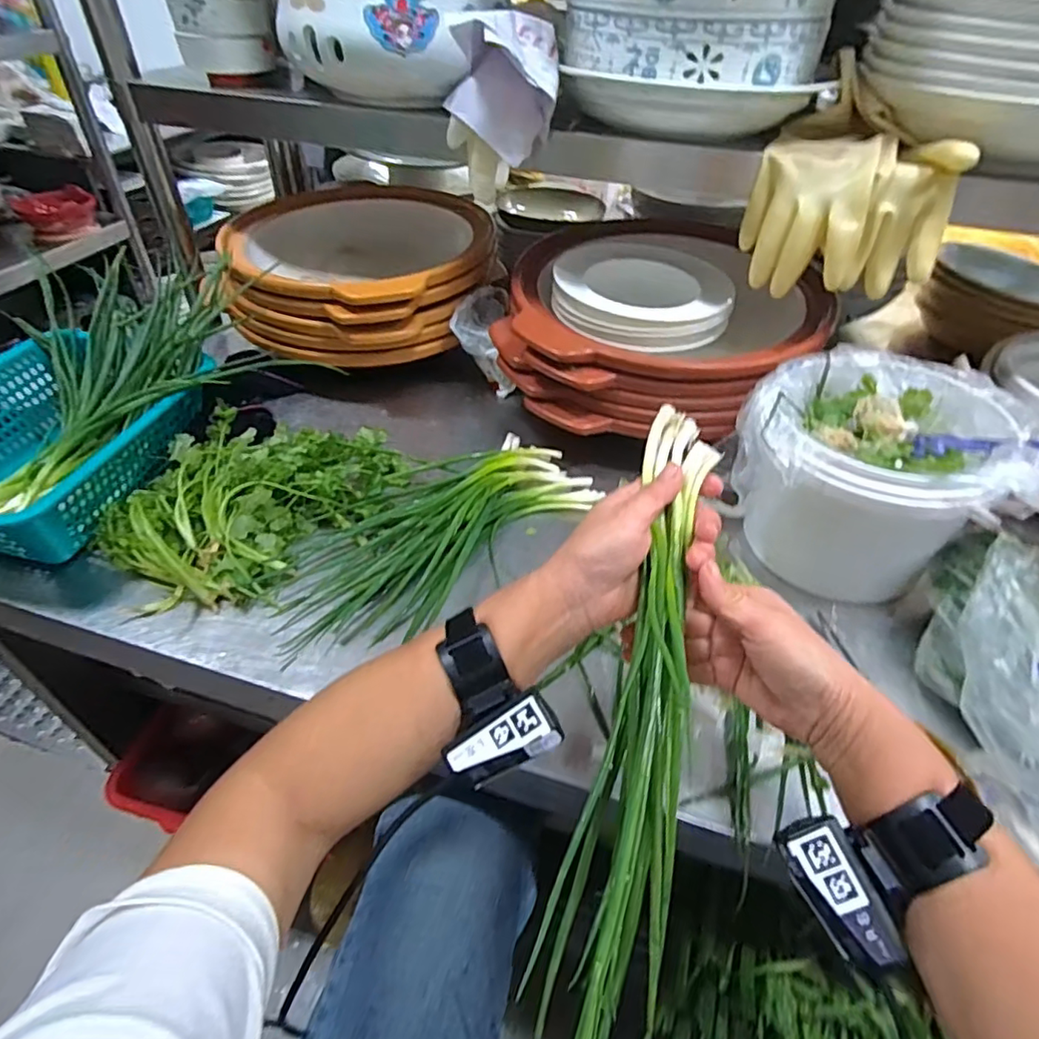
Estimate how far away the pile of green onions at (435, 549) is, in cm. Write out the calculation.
Opposite edges: (281, 653), (561, 466)
Physical span ≈ 34.2 cm
Span in pixels = √((561 − 281)² + (653 − 466)²) = 337 px
Focal length ≈ 580 px
Depth = focal length × physical span / span in pixels = 580 × 34.2 / 337 = 58.9 cm
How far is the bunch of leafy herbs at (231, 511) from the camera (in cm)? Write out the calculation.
Opposite edges: (149, 615), (364, 429)
Physical span ≈ 28.9 cm
Span in pixels = √((364 − 149)² + (615 − 429)²) = 284 px
Depth = focal length × physical span / span in pixels = 580 × 28.9 / 284 = 59.0 cm
